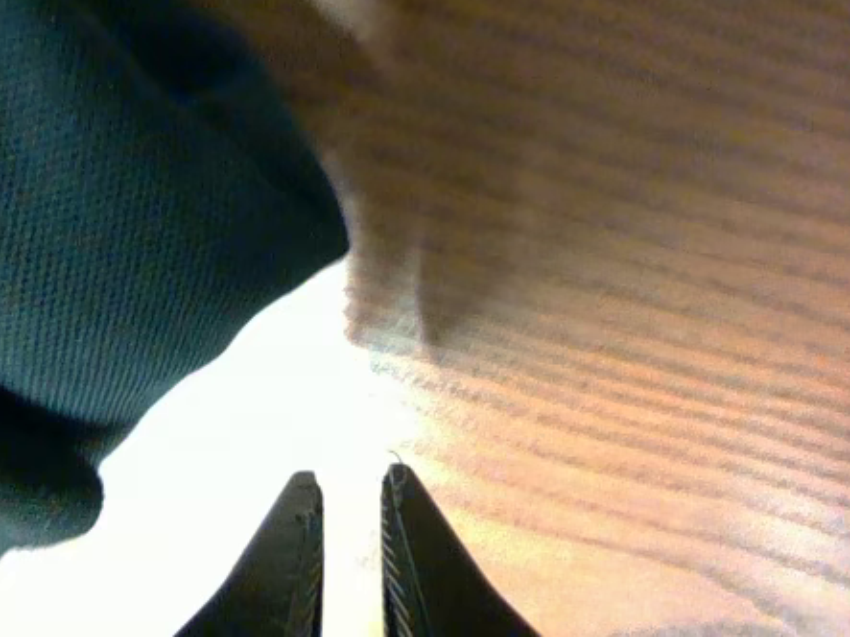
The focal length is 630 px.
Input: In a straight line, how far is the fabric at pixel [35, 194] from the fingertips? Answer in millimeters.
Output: 63 millimeters.
